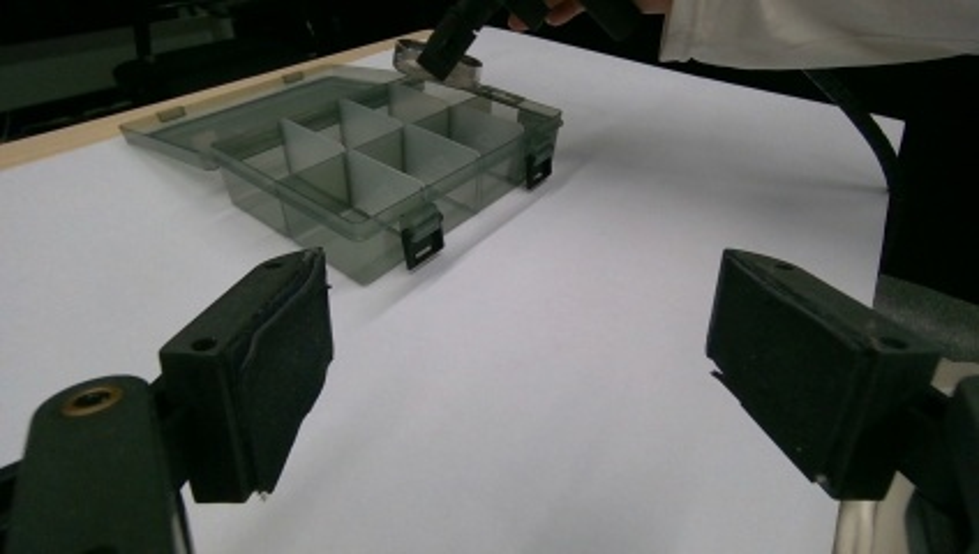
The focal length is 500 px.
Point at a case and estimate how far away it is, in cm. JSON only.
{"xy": [361, 155], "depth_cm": 28.9}
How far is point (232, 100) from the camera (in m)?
0.435
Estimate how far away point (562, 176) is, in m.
0.375
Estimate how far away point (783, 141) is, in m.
0.456
